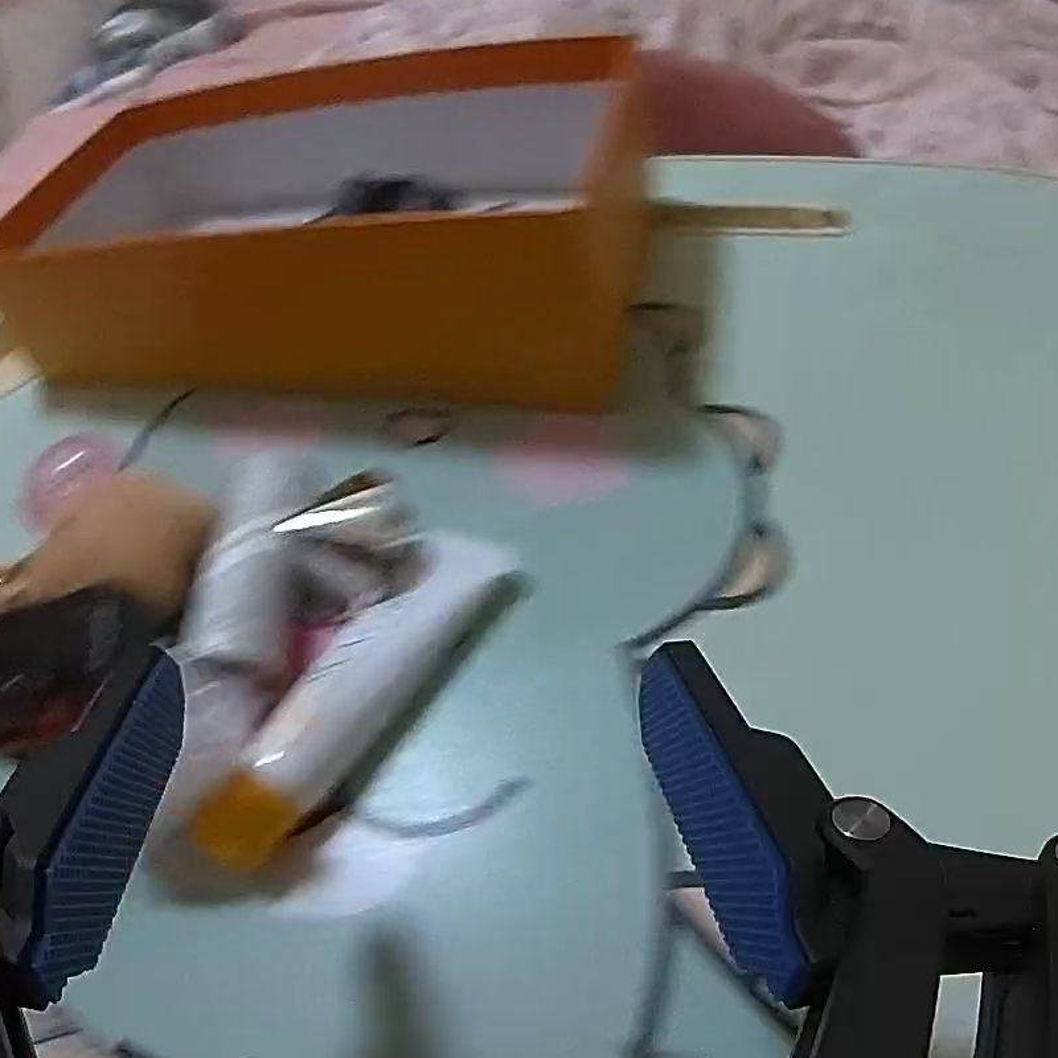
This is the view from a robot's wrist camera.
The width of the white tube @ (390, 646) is 2.0 cm.
